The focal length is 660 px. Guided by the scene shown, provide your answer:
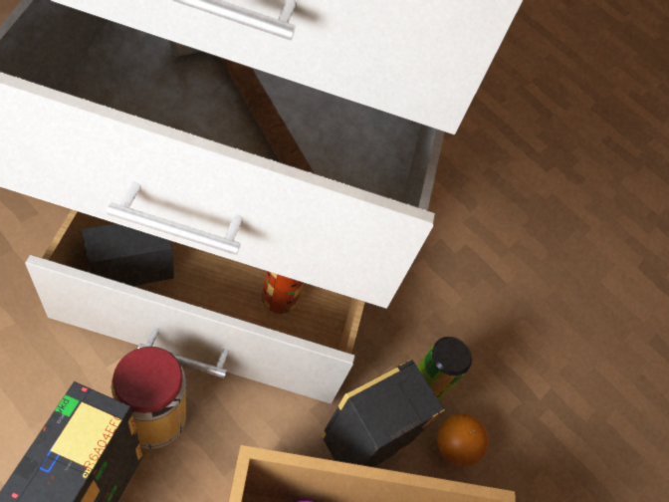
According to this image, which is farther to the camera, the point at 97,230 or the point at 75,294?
the point at 97,230

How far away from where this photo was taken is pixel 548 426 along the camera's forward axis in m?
0.939

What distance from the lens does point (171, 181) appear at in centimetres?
54.3

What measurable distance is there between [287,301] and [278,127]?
0.988ft

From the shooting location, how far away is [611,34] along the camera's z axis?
4.801ft

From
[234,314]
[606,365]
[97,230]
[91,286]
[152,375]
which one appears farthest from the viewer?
[606,365]

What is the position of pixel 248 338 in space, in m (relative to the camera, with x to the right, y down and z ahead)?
(-0.102, 0.103, 0.781)

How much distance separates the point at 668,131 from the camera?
1326 mm

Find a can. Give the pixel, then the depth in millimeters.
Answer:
(445, 365), 811 millimeters

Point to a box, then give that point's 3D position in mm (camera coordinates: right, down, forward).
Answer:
(381, 416), at (53, 184, 727)

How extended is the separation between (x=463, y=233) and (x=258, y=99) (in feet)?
1.674

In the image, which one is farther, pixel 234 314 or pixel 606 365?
pixel 606 365

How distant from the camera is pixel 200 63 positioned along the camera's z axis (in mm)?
743

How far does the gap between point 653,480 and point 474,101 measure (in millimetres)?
730

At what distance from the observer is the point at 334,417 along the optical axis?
0.799 m

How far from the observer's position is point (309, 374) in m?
0.825

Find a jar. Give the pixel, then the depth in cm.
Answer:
(152, 393), 71.0 cm

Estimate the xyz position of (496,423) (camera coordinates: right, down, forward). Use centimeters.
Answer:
(23.0, 24.6, 92.7)

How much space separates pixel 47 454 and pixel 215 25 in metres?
0.415

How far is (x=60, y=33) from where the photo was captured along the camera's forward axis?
2.133 feet
